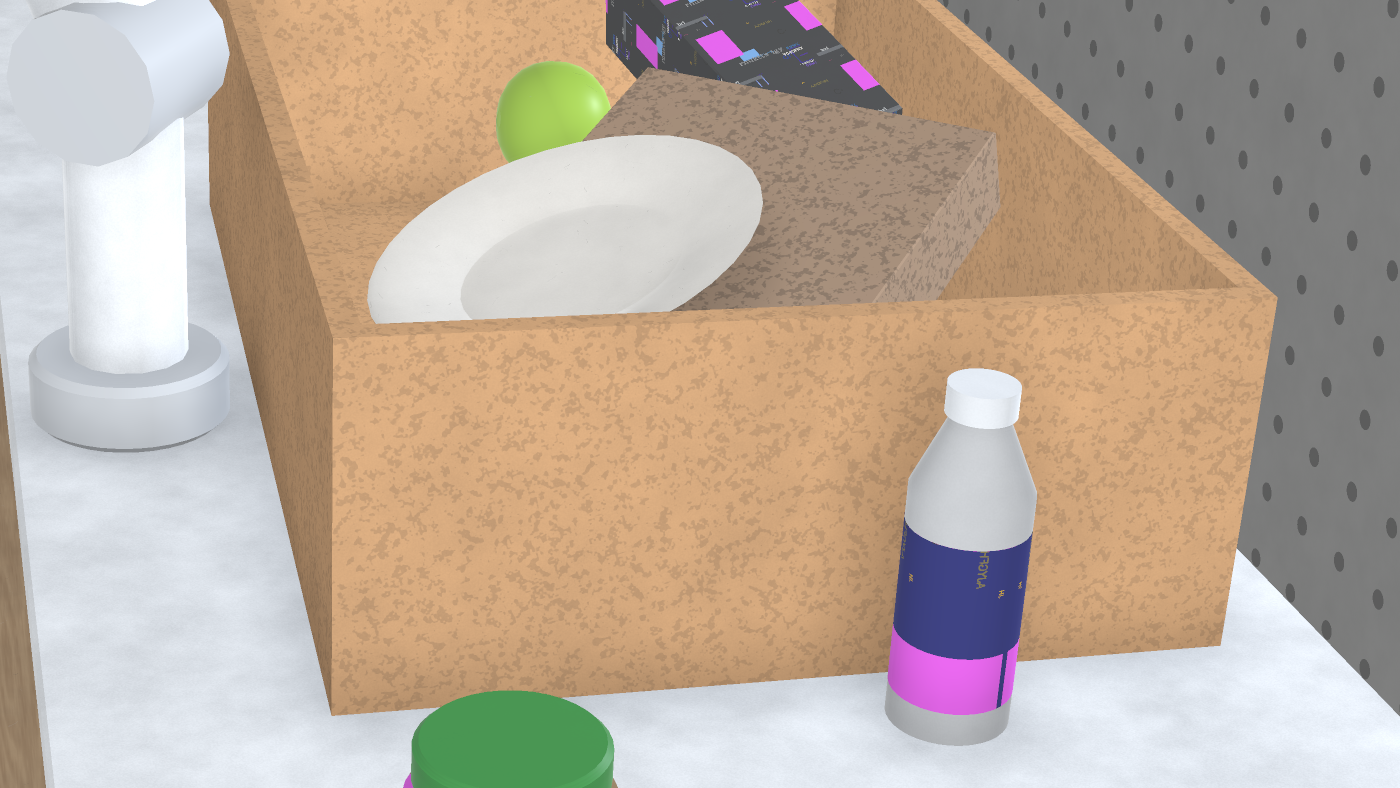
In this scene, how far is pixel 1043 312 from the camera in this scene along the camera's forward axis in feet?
3.58

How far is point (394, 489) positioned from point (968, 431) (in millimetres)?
230

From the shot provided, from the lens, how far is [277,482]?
49.96 inches

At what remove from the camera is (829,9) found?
1647mm

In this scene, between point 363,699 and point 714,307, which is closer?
point 363,699

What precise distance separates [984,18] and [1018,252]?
1.03 m

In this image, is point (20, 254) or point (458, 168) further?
point (458, 168)

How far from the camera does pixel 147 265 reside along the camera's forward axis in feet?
4.19

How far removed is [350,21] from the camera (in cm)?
157.4

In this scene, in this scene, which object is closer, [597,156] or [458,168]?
[597,156]

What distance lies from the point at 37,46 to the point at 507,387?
0.33 metres

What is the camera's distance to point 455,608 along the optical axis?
3.545 feet

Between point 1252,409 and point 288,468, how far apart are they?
43.6 centimetres

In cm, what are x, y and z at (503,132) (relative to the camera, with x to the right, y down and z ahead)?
(-11.2, -15.0, 150.7)

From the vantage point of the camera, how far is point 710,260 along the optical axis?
115.5 centimetres

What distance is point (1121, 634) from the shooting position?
1.17 meters

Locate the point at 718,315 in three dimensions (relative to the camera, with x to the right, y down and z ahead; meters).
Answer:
(0.007, -0.032, 1.061)

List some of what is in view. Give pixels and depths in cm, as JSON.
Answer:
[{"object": "bottle", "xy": [963, 569], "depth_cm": 106.1}]
